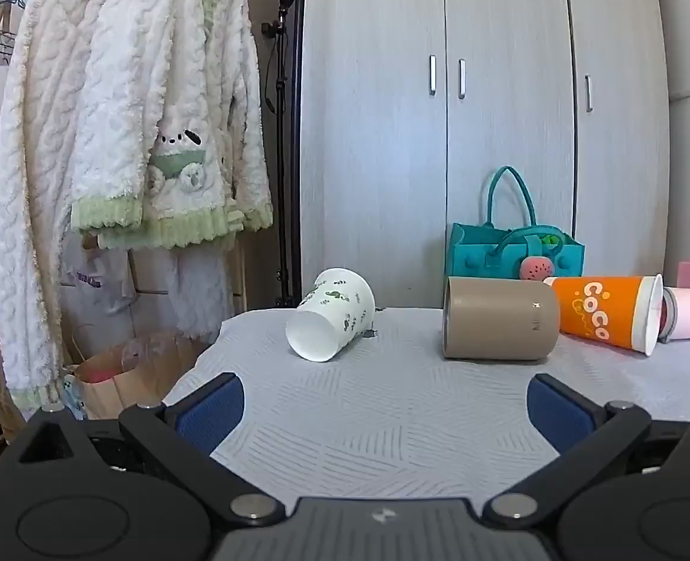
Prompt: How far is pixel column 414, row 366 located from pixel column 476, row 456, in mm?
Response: The estimated distance from pixel column 476, row 456 to pixel column 414, row 366 is 143 mm.

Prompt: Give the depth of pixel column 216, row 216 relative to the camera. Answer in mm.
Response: The distance between the lens and pixel column 216, row 216 is 743 mm.

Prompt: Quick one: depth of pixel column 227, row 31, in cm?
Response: The range from the camera to pixel column 227, row 31 is 82.5 cm.

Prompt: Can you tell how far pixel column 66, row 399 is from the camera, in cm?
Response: Along the camera's viewing axis, pixel column 66, row 399 is 92.6 cm out.

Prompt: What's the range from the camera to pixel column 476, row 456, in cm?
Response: Looking through the camera, pixel column 476, row 456 is about 24.9 cm away.

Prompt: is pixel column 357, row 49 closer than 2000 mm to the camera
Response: yes

